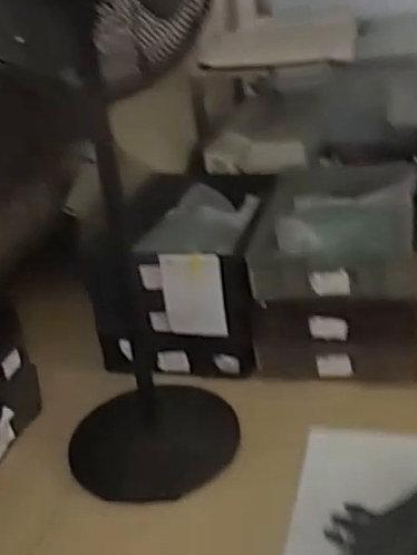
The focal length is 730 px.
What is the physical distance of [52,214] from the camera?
2.039 m

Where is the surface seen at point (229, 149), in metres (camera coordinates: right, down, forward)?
(0.063, -0.381, 2.195)

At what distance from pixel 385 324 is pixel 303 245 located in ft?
1.051

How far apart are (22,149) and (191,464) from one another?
3.305 ft

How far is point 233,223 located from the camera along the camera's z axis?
2.116 m

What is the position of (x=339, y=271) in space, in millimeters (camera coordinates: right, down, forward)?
(298, -14, 1659)

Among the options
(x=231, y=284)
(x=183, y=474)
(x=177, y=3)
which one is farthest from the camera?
(x=231, y=284)

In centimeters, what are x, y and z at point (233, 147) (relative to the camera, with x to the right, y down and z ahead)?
(7.7, -39.1, 221.1)

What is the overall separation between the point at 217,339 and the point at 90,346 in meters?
0.335

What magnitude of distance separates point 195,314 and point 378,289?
443mm

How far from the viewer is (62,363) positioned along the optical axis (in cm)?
187.8

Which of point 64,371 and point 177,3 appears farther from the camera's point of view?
point 64,371

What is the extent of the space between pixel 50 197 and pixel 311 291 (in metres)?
0.798

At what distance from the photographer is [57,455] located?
70.58 inches

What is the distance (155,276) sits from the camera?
1.779 metres

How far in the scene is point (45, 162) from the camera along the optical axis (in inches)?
80.19

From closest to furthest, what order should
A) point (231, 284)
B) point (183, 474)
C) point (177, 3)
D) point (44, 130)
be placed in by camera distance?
point (177, 3) < point (183, 474) < point (231, 284) < point (44, 130)

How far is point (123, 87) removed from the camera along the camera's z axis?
4.070ft

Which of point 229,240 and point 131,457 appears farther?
point 229,240

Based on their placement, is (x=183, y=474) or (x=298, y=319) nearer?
(x=183, y=474)

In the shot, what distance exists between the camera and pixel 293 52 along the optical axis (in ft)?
7.269

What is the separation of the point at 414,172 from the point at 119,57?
113.1cm

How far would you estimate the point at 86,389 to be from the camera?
1.876 m
